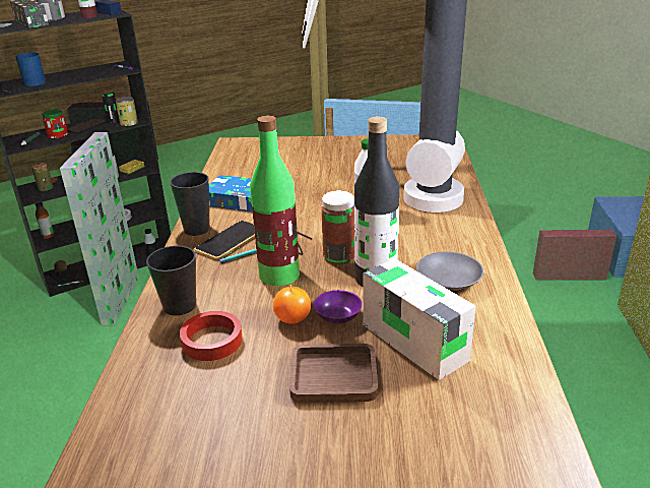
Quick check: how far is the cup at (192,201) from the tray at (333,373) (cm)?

roughly 51.3 centimetres

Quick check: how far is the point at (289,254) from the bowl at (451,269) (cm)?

roughly 29.9 centimetres

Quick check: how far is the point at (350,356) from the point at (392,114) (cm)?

roughly 151.8 centimetres

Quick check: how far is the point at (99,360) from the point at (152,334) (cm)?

roughly 153.5 centimetres

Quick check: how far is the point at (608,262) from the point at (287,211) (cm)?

roughly 209.3 centimetres

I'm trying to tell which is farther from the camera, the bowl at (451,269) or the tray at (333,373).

the bowl

